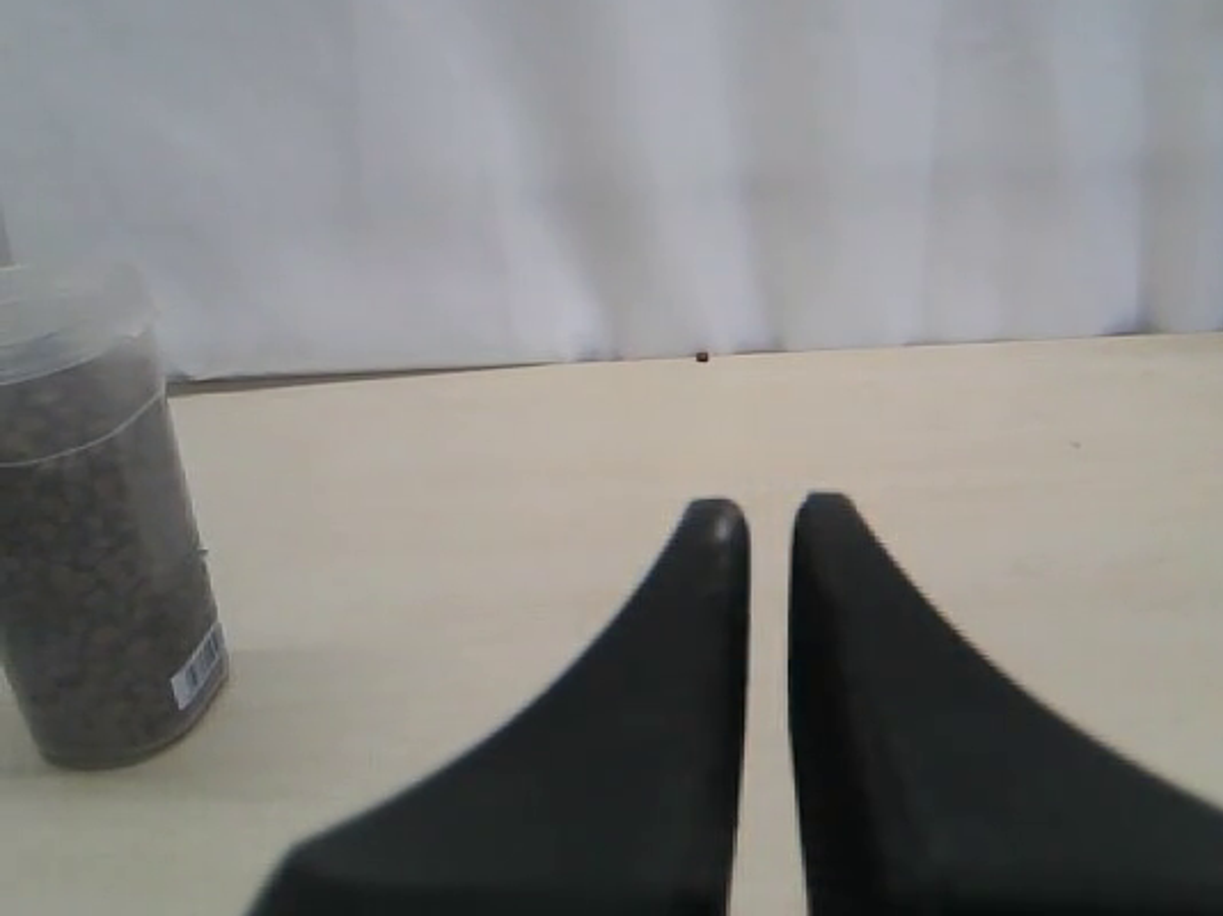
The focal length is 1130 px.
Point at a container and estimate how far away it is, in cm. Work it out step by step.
Location: (115, 653)
Edge pixels: (113, 269), (113, 766)
Span in the image = 766 - 269 = 497 px
Actual span ≈ 17.9 cm
Distance = focal length * actual span / span in the image = 1130 * 17.9 / 497 = 40.7 cm
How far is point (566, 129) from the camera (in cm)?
66.1
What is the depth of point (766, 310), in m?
0.716
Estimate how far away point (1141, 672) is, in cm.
43.8
